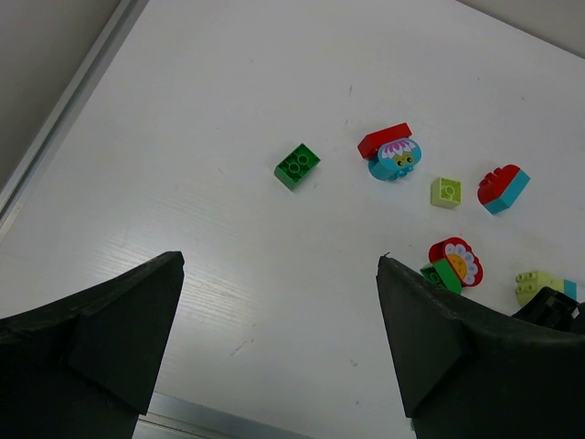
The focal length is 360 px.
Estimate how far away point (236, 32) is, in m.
0.49
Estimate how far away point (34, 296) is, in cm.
35.0
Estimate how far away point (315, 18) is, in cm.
52.4
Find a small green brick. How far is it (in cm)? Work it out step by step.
Pixel: (293, 169)
Endpoints: (281, 181), (311, 151)
Apparent size = √((311 - 281)² + (181 - 151)²) = 42 px
True size ≈ 5.2 cm
Distance = focal length × true size / apparent size = 360 × 5.2 / 42 = 44.6 cm
